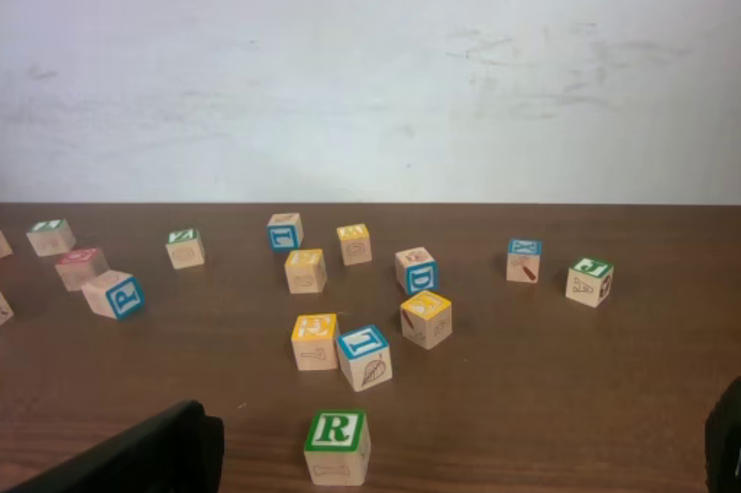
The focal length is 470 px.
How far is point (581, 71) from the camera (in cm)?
54.4
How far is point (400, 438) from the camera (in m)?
0.300
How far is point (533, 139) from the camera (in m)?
0.586
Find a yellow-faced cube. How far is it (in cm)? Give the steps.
Pixel: (424, 310)
Edge pixels: (424, 291), (428, 348)
Size in the image = √((428 - 424)² + (348 - 291)²) = 57 px
True size ≈ 4.7 cm
Depth = focal length · true size / size in the image = 470 · 4.7 / 57 = 38.8 cm
